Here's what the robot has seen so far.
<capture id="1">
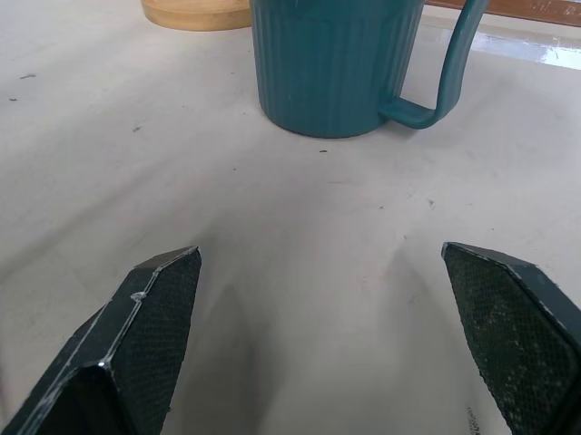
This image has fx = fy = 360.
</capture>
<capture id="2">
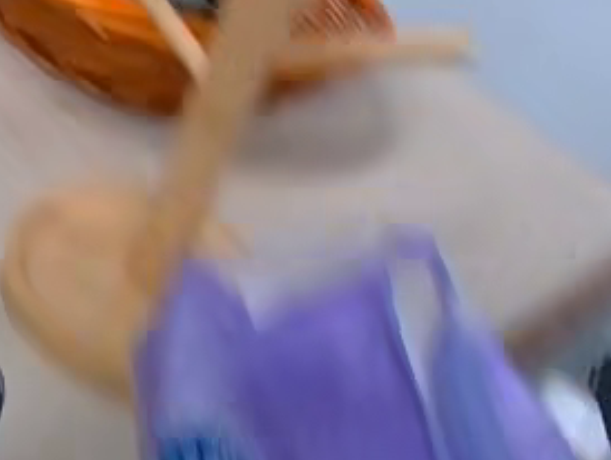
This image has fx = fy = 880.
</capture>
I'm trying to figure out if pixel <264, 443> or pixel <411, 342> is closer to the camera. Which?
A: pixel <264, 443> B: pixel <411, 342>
A

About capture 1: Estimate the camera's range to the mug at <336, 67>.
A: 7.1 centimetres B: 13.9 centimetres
B

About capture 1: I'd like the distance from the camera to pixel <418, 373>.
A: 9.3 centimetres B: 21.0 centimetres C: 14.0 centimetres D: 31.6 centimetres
A

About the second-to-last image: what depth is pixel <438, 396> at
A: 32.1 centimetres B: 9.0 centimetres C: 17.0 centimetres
B

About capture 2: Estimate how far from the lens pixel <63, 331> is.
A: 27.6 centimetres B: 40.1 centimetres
A

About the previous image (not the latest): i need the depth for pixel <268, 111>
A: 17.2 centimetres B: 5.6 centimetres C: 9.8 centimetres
A

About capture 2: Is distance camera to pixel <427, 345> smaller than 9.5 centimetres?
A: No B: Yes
A

